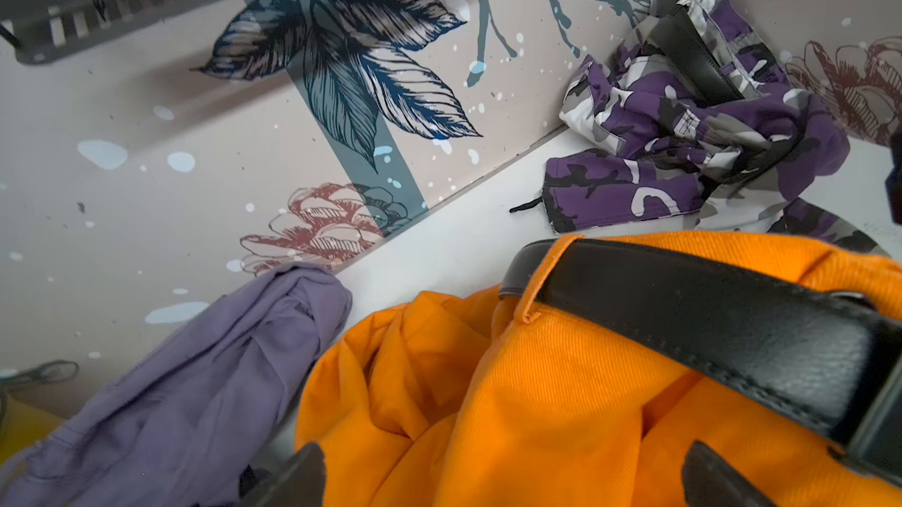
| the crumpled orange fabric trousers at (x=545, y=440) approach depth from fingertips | 3.5 centimetres |
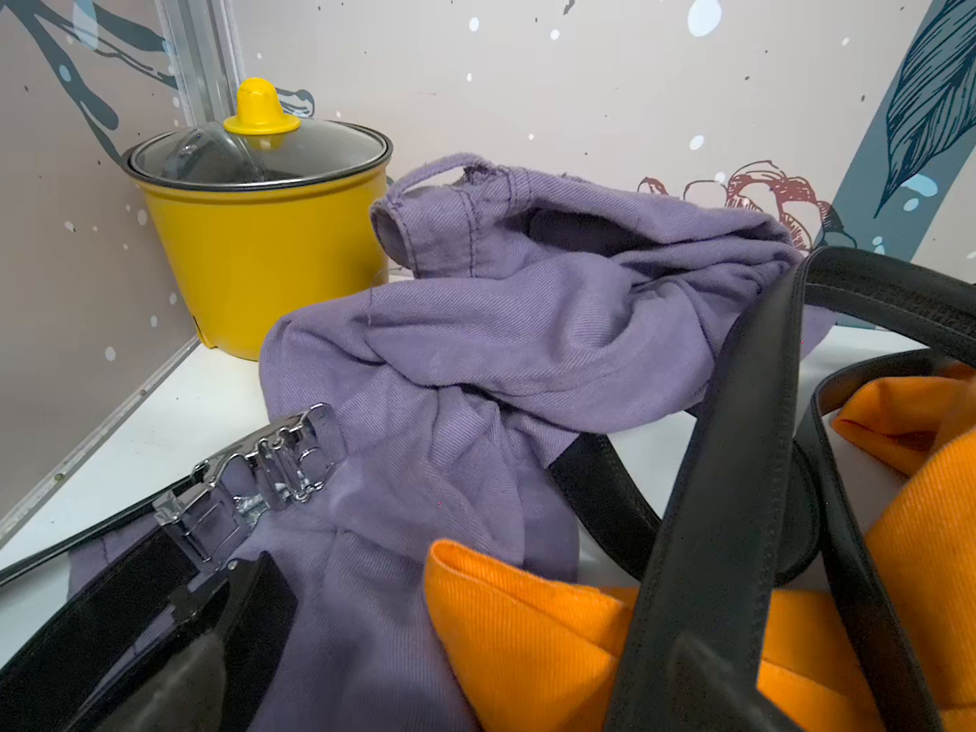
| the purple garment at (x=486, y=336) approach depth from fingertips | 15.0 centimetres |
